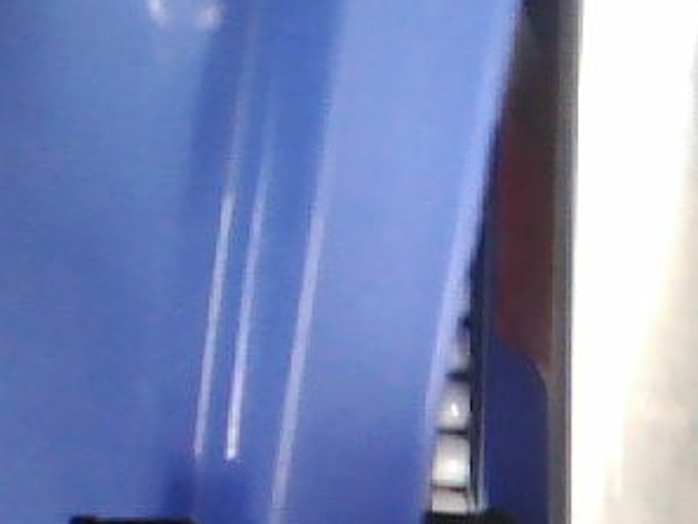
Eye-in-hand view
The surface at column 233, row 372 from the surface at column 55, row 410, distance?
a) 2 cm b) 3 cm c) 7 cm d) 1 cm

b) 3 cm

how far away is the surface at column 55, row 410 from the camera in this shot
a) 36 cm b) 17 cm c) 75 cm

b) 17 cm

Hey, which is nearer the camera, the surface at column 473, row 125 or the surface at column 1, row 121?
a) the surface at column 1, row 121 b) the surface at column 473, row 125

b) the surface at column 473, row 125

